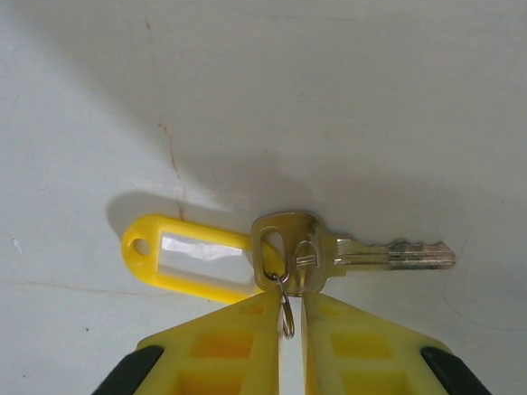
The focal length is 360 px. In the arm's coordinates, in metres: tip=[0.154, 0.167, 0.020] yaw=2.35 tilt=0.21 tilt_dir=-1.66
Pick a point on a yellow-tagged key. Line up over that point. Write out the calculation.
Yellow-tagged key: at (202, 260)
Spot straight below the gripper: (296, 288)
Offset right in the picture ≈ -0.028 m
Offset up in the picture ≈ 0.006 m
Picture right, in the arm's axes = (cos(yaw), sin(yaw)) = (cos(2.35), sin(2.35)) = (-0.703, 0.711)
Picture up, in the arm's axes = (-sin(yaw), cos(yaw)) = (-0.711, -0.703)
Move = offset right × picture right + offset up × picture up = -0.028 × (-0.703, 0.711) + 0.006 × (-0.711, -0.703) = (0.015, -0.024) m
Target = tip + move = (0.154, 0.167) + (0.015, -0.024) = (0.169, 0.143) m
Length of the move = √(0.015² + (-0.024)²) = 0.028 m
Already lined up (within 0.02 m)? 0.028 ≥ 0.02, so no
